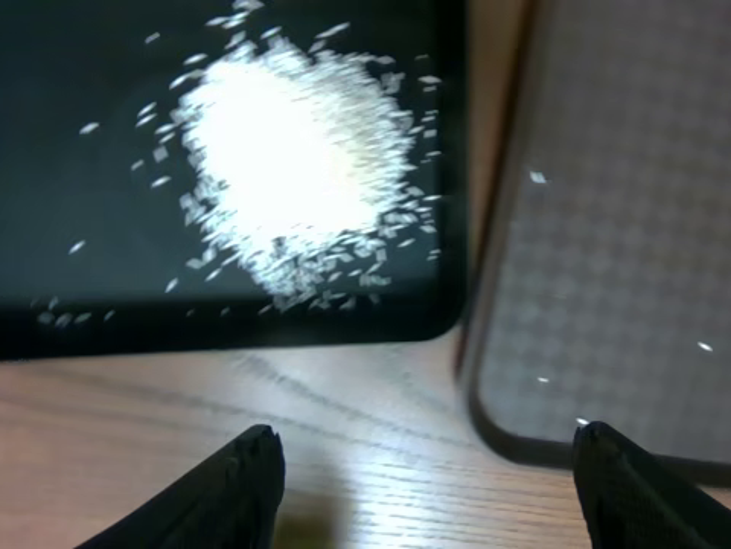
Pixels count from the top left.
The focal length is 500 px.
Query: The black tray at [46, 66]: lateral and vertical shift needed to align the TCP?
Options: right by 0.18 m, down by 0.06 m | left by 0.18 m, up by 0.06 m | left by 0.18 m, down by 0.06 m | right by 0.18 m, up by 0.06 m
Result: left by 0.18 m, up by 0.06 m
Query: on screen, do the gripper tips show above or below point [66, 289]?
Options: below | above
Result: below
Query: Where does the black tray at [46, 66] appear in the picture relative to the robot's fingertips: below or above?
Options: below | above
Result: above
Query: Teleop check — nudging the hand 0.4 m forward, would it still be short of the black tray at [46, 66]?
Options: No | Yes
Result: No
